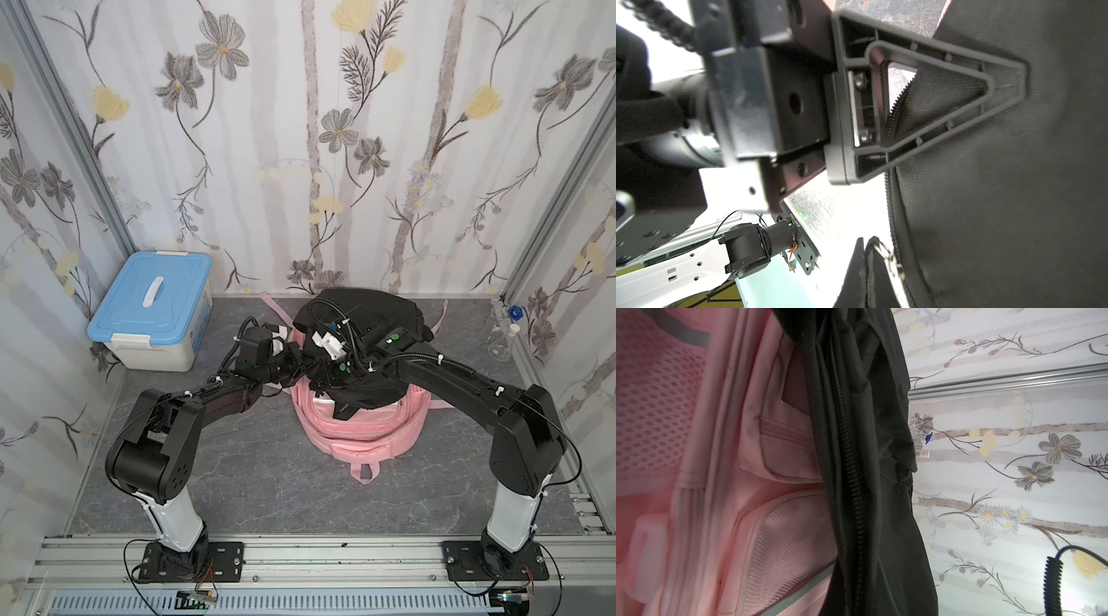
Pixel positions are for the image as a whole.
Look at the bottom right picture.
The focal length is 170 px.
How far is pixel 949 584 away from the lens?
2.152ft

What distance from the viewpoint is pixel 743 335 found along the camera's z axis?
95mm

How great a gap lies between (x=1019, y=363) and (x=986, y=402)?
0.135 m

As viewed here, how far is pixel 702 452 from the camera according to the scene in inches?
3.46

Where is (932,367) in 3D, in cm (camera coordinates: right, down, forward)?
(22.9, -29.7, 59.1)

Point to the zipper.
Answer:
(850, 467)

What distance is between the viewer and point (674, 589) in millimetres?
85

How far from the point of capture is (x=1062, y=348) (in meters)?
0.466

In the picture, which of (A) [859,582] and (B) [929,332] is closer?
(A) [859,582]

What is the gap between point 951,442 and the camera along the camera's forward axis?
0.682m

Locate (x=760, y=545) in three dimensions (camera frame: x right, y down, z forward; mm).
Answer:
(-73, 56, 120)

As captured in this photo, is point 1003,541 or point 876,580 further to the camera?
point 1003,541

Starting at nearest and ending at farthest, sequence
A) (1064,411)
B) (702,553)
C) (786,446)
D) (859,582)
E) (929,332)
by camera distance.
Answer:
1. (859,582)
2. (702,553)
3. (786,446)
4. (929,332)
5. (1064,411)

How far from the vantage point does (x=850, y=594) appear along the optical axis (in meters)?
0.063

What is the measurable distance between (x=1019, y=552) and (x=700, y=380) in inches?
32.86

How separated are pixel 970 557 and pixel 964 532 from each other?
8.3 cm

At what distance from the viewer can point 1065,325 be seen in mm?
405

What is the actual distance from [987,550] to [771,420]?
77.1 cm
